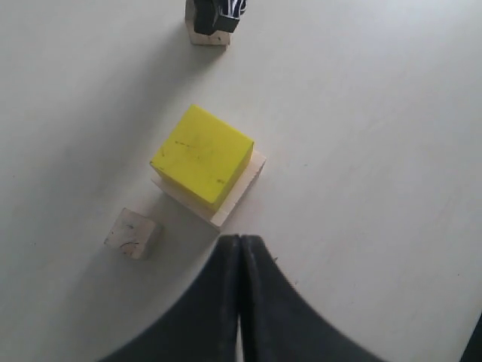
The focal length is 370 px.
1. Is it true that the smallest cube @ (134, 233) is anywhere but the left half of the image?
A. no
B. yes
A
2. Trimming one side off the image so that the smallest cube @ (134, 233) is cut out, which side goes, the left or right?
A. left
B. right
A
